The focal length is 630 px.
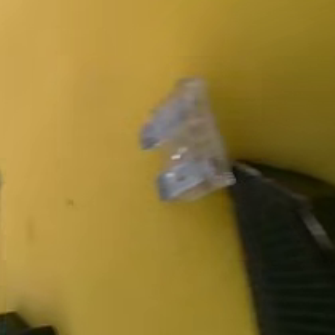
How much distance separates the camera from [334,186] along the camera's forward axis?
0.081 meters

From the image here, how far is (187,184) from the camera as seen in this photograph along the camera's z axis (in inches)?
3.76

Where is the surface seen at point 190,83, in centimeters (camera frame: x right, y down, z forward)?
(0.3, -1.4, 10.3)

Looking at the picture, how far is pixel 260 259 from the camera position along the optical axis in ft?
0.279

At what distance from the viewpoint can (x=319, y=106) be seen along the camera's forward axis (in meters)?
0.087

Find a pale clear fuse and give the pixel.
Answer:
[186,144]

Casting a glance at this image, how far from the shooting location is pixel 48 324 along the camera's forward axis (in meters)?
0.152

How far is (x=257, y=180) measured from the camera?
0.087 m

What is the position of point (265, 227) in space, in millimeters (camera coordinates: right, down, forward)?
(12, 7, 83)

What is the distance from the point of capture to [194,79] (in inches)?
4.13

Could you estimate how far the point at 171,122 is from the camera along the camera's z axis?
0.102 m
